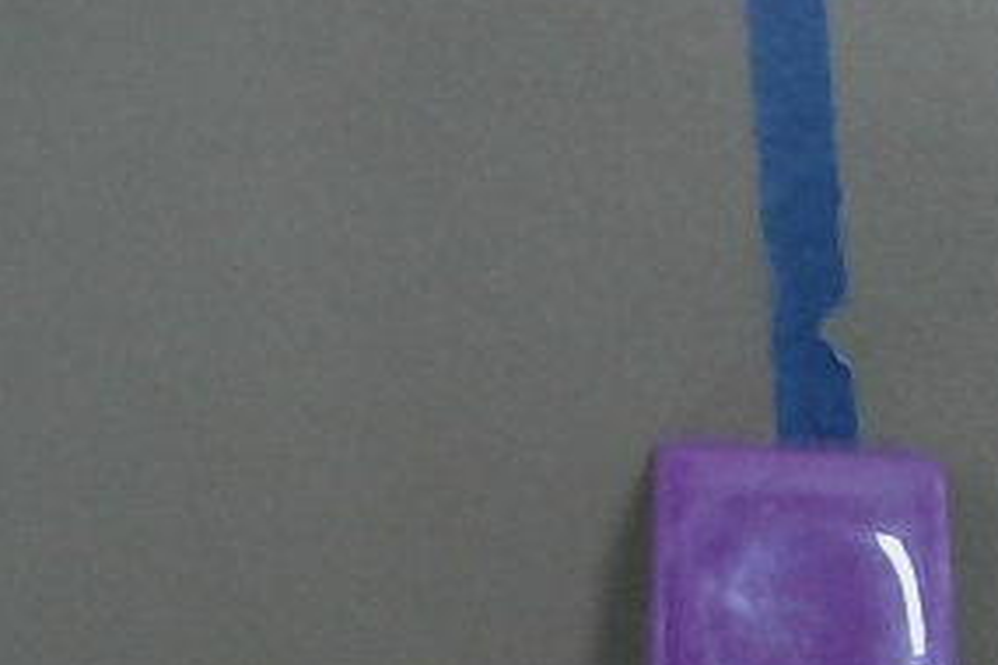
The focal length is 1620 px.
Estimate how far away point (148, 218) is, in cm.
20.4
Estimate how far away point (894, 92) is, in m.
0.200
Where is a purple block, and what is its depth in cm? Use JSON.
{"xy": [807, 649], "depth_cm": 16.3}
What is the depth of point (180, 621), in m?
0.201
